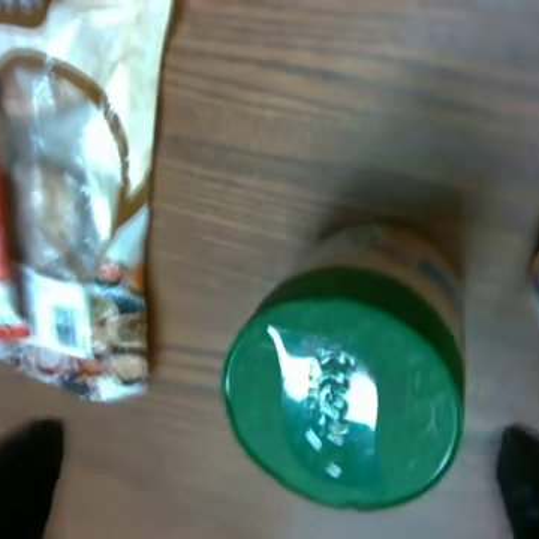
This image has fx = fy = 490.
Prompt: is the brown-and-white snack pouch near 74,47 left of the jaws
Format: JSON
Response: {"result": true}

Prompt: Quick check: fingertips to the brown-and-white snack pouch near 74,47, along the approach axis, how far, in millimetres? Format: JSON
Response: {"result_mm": 133}

